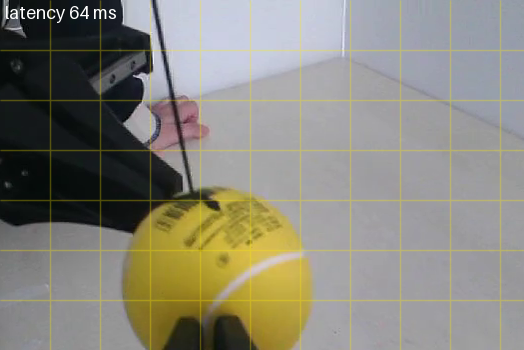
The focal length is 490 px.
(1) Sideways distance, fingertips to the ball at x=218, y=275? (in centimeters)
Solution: right: 0.2
